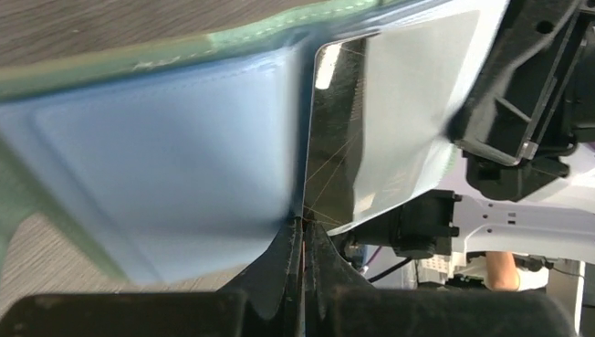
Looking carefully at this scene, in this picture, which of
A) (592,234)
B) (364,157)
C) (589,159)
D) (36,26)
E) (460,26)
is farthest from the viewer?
(592,234)

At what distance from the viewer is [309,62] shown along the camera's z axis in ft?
0.328

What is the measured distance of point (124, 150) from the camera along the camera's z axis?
9.2 centimetres

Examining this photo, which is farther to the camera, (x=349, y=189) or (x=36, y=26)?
(x=36, y=26)

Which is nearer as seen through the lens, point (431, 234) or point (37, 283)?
point (37, 283)

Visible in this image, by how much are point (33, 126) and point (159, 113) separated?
0.079 feet

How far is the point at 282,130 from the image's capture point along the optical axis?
108 millimetres

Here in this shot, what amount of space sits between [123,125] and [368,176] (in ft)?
0.292

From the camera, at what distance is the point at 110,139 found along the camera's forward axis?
3.48 inches

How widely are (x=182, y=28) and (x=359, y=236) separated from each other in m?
0.377

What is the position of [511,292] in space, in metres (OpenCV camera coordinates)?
(0.019, 0.011, 0.034)

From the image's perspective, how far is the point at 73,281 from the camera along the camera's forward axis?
20.8 cm

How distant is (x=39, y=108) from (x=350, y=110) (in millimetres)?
79

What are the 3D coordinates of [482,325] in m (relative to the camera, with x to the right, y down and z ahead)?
(0.015, 0.013, 0.032)

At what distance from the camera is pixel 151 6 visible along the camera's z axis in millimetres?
251

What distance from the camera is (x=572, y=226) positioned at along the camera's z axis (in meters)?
0.441

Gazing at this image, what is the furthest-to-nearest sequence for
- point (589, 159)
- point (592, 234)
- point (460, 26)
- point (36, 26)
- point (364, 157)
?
1. point (592, 234)
2. point (589, 159)
3. point (36, 26)
4. point (364, 157)
5. point (460, 26)

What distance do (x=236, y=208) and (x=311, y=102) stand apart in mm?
40

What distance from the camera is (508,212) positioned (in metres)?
0.470

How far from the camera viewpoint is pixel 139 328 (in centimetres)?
3.2

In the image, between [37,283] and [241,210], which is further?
[37,283]

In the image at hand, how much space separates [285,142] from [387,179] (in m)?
0.059

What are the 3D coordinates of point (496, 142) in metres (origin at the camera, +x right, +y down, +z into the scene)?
(0.101, -0.013, 0.196)
